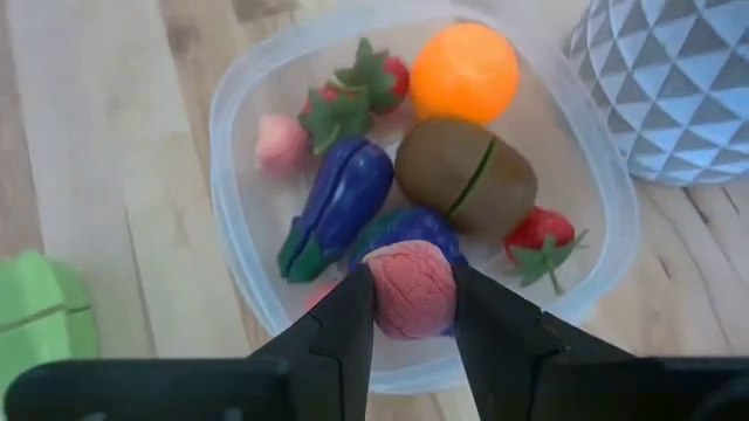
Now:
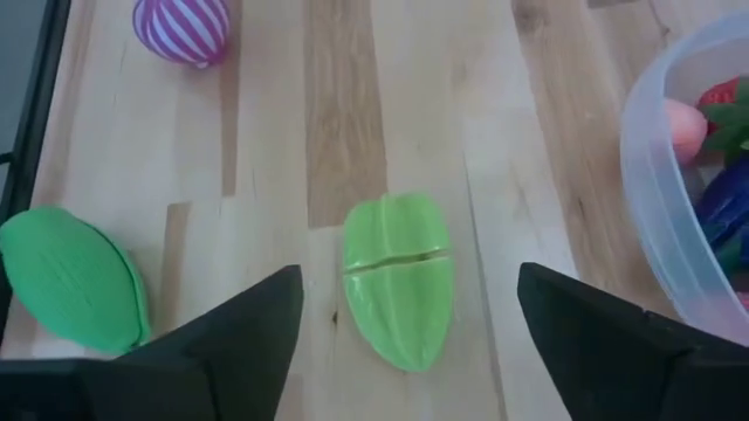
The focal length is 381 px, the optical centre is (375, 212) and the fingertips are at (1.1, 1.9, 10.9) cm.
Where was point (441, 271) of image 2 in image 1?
[48, 330]
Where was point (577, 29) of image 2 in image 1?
[228, 47]
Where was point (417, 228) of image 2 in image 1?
[18, 291]
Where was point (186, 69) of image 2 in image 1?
out of view
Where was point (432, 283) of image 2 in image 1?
[37, 344]
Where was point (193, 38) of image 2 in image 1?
out of view
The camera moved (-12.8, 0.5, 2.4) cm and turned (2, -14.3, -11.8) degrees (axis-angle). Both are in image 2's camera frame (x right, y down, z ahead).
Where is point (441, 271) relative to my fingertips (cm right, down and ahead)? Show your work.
Same point in image 1: (48, 330)
Lens distortion: small
With the camera's turn undone = (48, 330) rotated by (-2, 14.3, 11.8) degrees = (169, 274)
Parallax in x = 169 − 441 = -272 px
Pixels from centre = 169 − 375 = -206 px
Depth = (focal length × move right − pixels from centre × move ahead) / parallax = (381 × (-12.8) − (-206) × 2.4) / (-272) = (-4876.8 − (-494.4)) / (-272) = -4382.4 / (-272) = 16.1 cm
Right of the camera = (x − centre x) × depth / focal length = (441 − 375) × 16.1 / 381 = 2.8 cm
Down from the camera = (y − centre y) × depth / focal length = (271 − 212) × 16.1 / 381 = 2.5 cm
From the fingertips = (right, down, depth) − fingertips = (2.8, 2.5, 16.1) − (1.1, 1.9, 10.9) = (1.7, 0.6, 5.2) cm
Would closing now pinch that exact spot? no
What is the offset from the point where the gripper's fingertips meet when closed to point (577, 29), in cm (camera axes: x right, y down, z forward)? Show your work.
Same point in image 1: (228, 47)
Lens distortion: small
With the camera's turn undone = (228, 47) rotated by (-2, 14.3, 11.8) degrees = (363, 55)
Parallax in x = 363 − 577 = -214 px
Pixels from centre = 363 − 375 = -12 px
Depth = (focal length × move right − pixels from centre × move ahead) / parallax = (381 × (-12.8) − (-12) × 2.4) / (-214) = (-4876.8 − (-28.8)) / (-214) = -4848 / (-214) = 22.7 cm
Right of the camera ≈ 12.2 cm
Down from the camera ≈ -11.1 cm
From the fingertips = (right, down, depth) − fingertips = (12.2, -11.1, 22.7) − (1.1, 1.9, 10.9) = (11.1, -13.0, 11.8) cm
Would closing now pinch that exact spot? no
